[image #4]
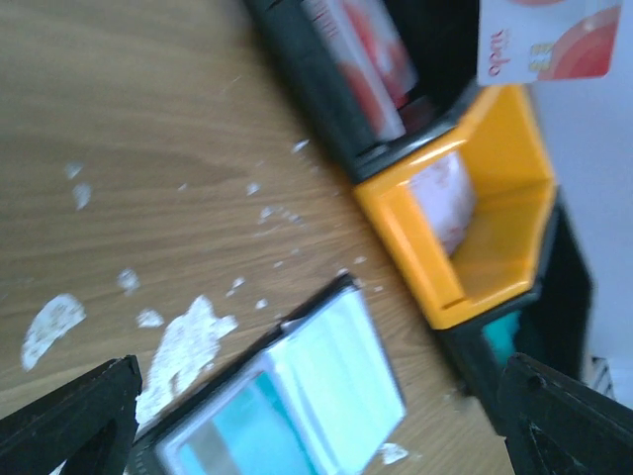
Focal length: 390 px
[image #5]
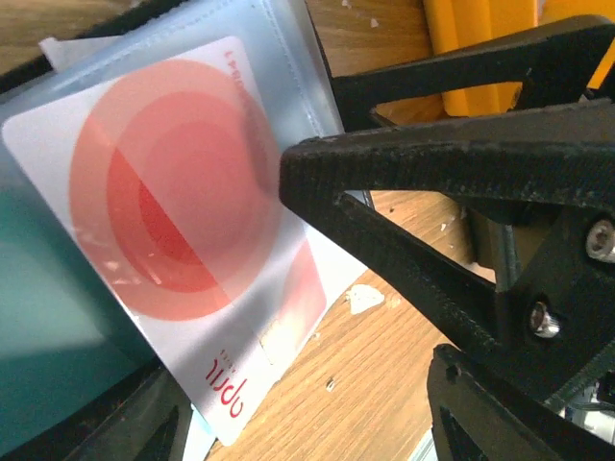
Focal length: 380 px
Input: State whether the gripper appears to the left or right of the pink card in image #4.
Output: Left.
